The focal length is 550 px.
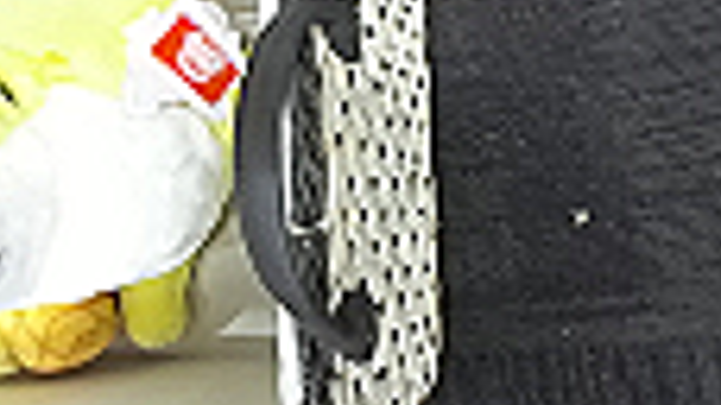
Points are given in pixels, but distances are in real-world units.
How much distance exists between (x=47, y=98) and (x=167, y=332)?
0.612ft

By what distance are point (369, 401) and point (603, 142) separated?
203mm

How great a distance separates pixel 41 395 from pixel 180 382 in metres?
0.08

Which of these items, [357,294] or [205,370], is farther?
[205,370]

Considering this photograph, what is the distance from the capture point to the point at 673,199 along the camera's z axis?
31.3cm

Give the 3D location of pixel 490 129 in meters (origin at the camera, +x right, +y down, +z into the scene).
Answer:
(0.083, -0.047, 0.354)

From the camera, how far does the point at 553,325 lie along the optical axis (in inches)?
13.31

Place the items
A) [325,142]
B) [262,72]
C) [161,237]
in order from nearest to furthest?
[262,72] < [325,142] < [161,237]

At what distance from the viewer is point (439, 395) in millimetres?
365

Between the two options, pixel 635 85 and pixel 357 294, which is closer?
pixel 357 294

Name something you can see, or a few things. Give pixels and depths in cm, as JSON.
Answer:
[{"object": "red-and-white tag", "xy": [192, 53], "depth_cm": 28.5}]

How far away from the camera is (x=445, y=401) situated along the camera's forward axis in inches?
14.28

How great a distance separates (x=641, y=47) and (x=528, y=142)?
0.08m

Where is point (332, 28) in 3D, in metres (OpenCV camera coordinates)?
(-0.012, -0.073, 0.233)

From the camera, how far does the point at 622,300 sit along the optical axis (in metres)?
0.32

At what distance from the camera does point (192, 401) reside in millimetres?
315

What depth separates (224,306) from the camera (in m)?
0.41

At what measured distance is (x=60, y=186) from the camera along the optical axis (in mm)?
265
